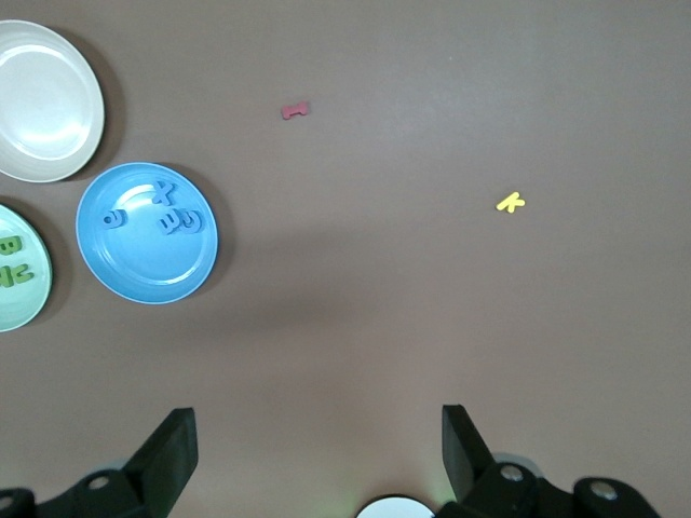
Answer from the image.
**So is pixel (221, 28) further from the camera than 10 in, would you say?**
yes

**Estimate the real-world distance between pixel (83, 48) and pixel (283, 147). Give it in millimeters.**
289 mm

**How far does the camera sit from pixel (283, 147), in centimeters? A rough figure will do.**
56 cm

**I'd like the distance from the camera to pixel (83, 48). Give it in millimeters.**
541 mm

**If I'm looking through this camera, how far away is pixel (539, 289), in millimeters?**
593 mm

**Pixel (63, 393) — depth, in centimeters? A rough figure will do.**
66 cm

